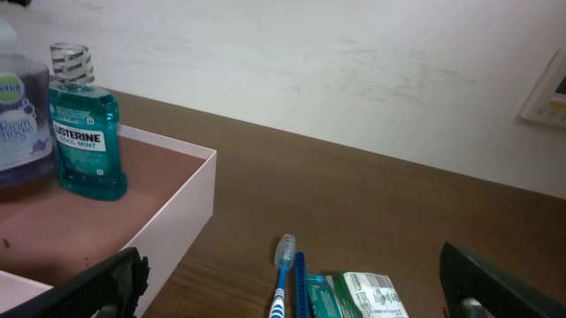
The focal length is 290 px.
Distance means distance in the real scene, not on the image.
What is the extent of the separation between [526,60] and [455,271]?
0.59 meters

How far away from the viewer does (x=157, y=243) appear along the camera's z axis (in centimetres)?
23.3

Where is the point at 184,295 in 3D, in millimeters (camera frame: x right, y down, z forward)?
(-89, 127, 264)

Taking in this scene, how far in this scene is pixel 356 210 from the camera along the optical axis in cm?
42.8

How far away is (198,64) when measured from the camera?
2.002 ft

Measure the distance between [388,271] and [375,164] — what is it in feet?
0.90

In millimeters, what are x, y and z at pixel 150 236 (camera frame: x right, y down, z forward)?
(-98, 59, 217)

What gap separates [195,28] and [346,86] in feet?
1.07

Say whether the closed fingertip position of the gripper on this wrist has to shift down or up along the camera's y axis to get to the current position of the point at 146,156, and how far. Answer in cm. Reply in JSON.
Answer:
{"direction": "up", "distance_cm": 3.6}

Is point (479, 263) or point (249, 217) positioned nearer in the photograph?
point (479, 263)

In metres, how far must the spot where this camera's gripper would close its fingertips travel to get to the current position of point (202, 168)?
0.21

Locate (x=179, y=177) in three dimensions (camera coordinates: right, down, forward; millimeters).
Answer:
(-121, 24, 342)

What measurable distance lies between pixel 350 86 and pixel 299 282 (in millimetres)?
407

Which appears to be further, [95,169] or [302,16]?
[302,16]

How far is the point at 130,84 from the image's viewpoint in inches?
26.14

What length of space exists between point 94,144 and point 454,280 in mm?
342

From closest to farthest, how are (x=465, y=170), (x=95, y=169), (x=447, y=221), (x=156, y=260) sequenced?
(x=156, y=260) < (x=95, y=169) < (x=447, y=221) < (x=465, y=170)

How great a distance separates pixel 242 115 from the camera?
0.64m

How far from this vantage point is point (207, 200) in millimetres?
325

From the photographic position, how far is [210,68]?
609 millimetres

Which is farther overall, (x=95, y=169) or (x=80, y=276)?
(x=95, y=169)

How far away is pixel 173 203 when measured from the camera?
0.24 m

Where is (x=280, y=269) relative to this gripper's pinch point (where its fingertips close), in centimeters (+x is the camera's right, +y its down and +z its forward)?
(0.1, 8.3, 20.6)

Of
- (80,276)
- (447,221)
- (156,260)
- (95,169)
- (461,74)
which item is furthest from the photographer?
(461,74)

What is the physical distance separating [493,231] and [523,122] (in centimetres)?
24.0

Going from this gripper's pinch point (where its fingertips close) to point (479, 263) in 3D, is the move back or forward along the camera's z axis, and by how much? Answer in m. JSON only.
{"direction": "back", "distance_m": 0.019}

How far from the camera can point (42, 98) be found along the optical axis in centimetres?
27.4
